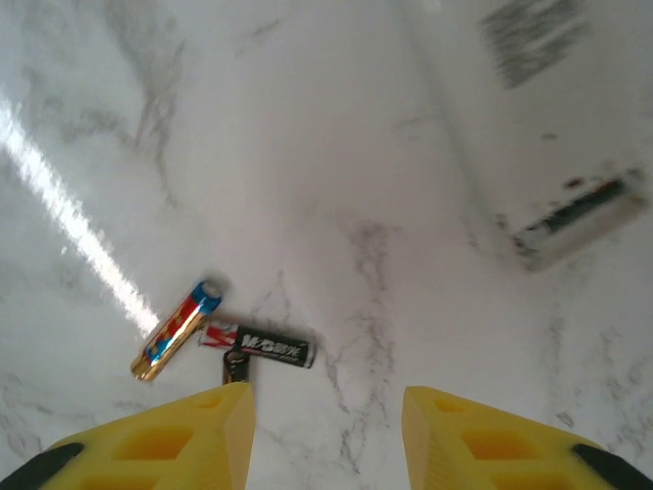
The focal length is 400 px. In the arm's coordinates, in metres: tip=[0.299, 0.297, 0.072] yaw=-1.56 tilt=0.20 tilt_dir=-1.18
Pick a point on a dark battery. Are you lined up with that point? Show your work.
Dark battery: at (235, 361)
Spot straight below the gripper: (300, 292)
Gap right in the picture ~ -0.025 m
Gap up in the picture ~ -0.024 m
Picture right, in the arm's axes = (cos(yaw), sin(yaw)) = (cos(-1.56), sin(-1.56)) = (0.011, -1.000)
Picture up, in the arm's axes = (-sin(yaw), cos(yaw)) = (1.000, 0.011)
Move = gap right * picture right + gap up * picture up = -0.025 * (0.011, -1.000) + (-0.024) * (1.000, 0.011) = (-0.024, 0.025) m
Goal = tip + move = (0.299, 0.297) + (-0.024, 0.025) = (0.275, 0.322) m
Distance to move = sqrt((-0.024)**2 + 0.025**2) = 0.035 m
Lined up (within 0.02 m)? 0.035 >= 0.02, so no
